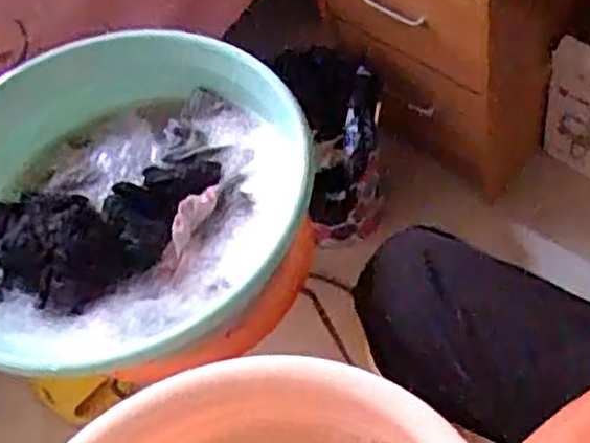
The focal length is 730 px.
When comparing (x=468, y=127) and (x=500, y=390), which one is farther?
(x=468, y=127)

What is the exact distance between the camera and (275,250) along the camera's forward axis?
0.671 meters

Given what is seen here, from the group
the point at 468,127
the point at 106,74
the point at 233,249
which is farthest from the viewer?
the point at 468,127

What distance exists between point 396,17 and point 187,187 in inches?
18.04

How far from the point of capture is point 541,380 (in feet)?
1.908

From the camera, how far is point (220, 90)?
2.603 ft

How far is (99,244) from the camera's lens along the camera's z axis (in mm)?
705

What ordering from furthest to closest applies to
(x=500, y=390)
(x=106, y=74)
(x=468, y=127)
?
1. (x=468, y=127)
2. (x=106, y=74)
3. (x=500, y=390)

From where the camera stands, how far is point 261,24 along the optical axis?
47.08 inches

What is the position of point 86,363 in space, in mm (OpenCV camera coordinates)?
(-159, 114, 632)

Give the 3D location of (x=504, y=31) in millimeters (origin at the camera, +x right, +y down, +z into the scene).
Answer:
(307, -279, 1045)

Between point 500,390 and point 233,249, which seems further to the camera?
point 233,249

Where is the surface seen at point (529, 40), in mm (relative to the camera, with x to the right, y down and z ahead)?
(351, -274, 1062)

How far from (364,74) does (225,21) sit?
23.4 cm

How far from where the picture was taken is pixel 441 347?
61.0 cm

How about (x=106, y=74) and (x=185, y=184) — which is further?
(x=106, y=74)

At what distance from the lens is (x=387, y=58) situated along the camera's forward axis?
3.677 ft

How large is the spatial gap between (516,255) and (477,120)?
24.1 centimetres

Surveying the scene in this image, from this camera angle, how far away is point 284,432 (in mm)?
588

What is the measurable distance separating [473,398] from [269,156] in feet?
0.995

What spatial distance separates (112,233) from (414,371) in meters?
0.298

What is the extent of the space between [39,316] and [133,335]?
0.090 metres

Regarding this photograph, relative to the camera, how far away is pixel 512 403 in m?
0.605
